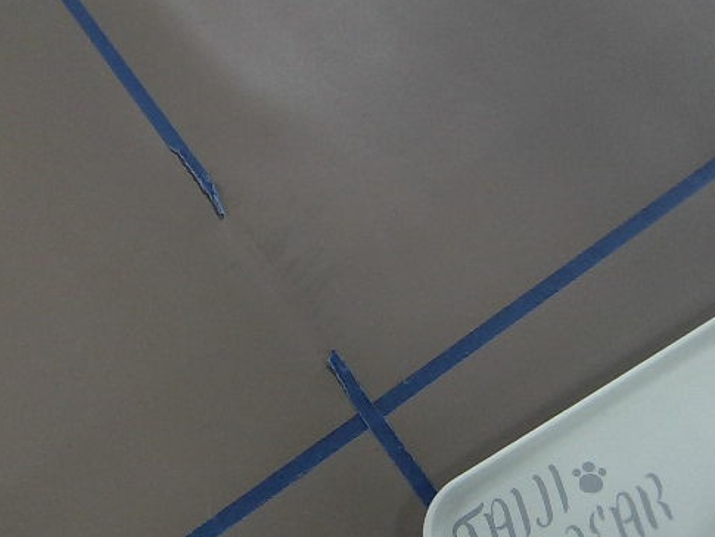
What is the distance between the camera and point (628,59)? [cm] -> Around 44.4 centimeters
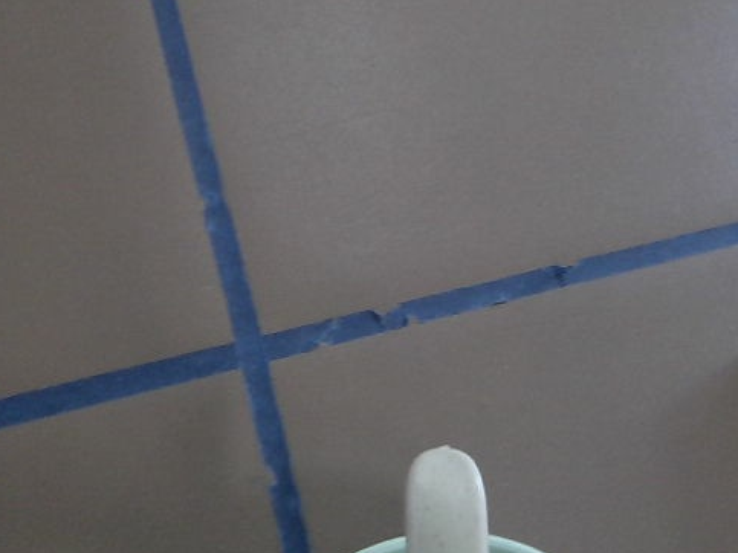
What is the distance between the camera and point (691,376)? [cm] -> Around 28.6 centimeters
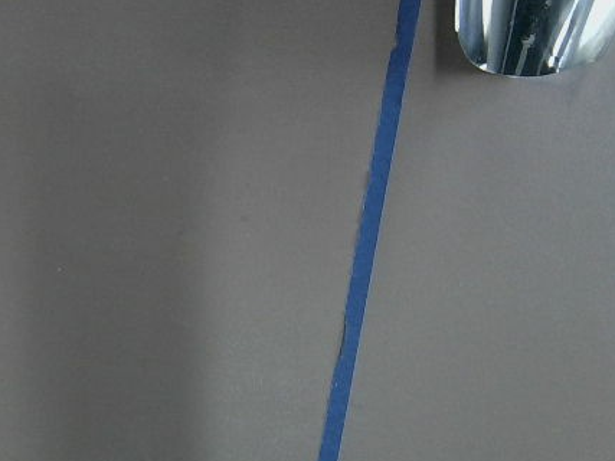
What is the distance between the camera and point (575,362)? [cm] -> Around 35.1 centimeters
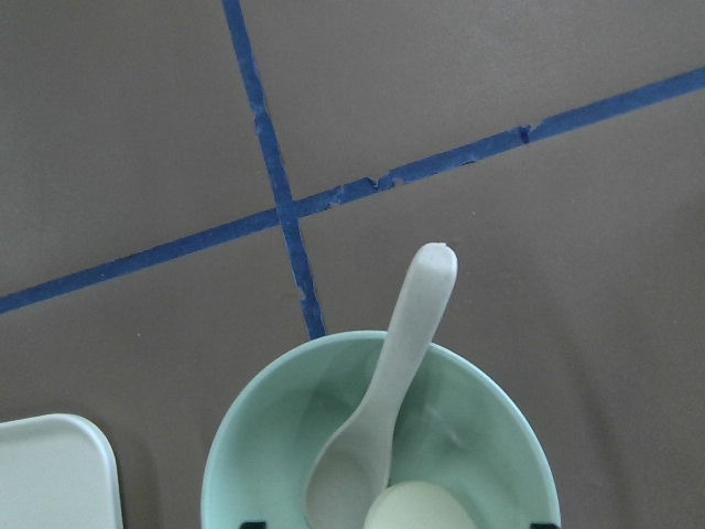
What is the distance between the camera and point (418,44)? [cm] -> Around 27.1 centimeters
